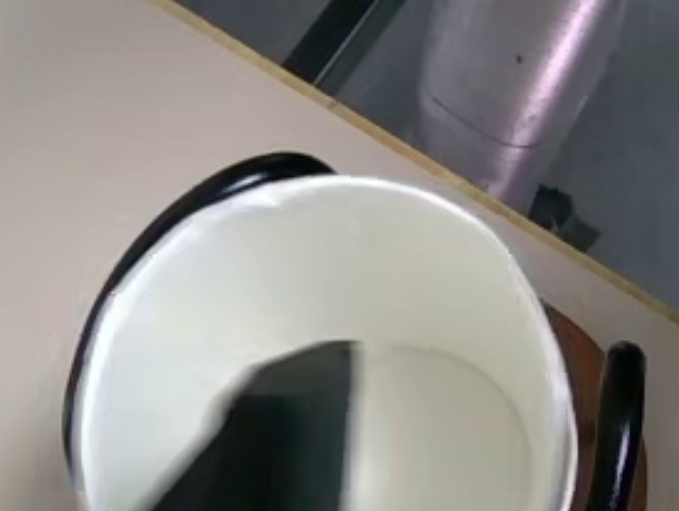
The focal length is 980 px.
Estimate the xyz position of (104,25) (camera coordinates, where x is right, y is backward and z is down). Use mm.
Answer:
(-71, -307, -70)

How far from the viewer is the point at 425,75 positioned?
53.2 centimetres

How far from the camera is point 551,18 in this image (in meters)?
0.435

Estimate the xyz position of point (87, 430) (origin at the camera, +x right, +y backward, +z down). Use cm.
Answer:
(-4.1, -16.1, 2.9)

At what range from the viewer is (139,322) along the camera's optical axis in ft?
0.541

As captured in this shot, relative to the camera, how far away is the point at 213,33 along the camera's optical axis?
30.1cm

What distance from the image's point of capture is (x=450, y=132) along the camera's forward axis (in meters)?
0.532

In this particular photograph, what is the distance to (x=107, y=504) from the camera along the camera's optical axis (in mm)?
160

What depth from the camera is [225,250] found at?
0.165 m

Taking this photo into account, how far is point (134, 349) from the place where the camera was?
0.545ft

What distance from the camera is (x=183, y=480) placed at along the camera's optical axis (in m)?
0.077

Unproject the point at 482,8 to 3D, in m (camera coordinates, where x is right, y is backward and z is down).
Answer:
(0.068, -0.456, -0.115)
